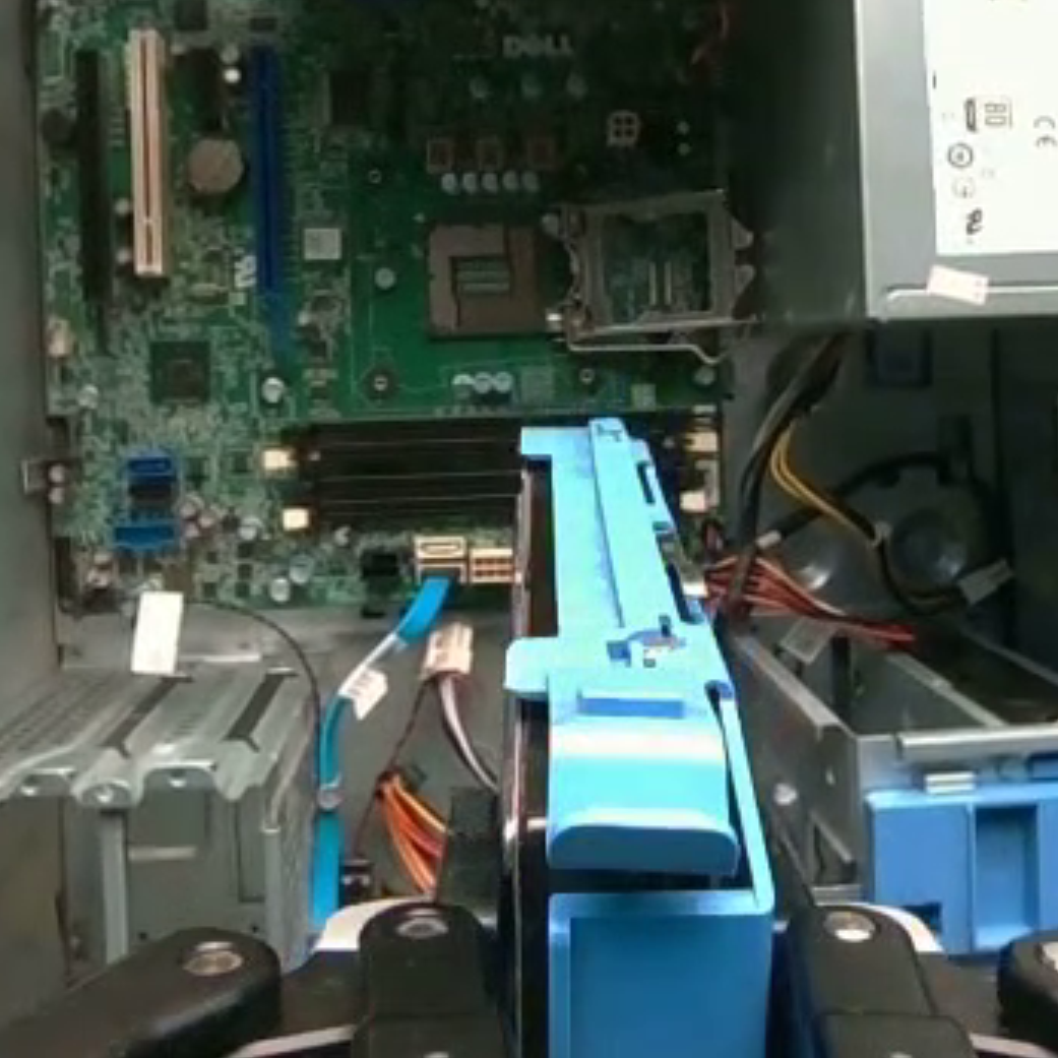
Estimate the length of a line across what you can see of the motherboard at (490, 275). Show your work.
Physical span ≈ 24.7 cm
Edges: (44, 275), (736, 275)
Span in the image = 736 - 44 = 692 px
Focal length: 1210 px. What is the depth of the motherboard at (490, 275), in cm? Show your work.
Distance from the camera = focal length * physical span / span in the image = 1210 * 24.7 / 692 = 43.2 cm
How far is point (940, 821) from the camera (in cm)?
29.3
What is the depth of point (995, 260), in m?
0.307
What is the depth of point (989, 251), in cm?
30.7
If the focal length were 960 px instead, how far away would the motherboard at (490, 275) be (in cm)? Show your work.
Distance from the camera = focal length * physical span / span in the image = 960 * 24.7 / 692 = 34.3 cm
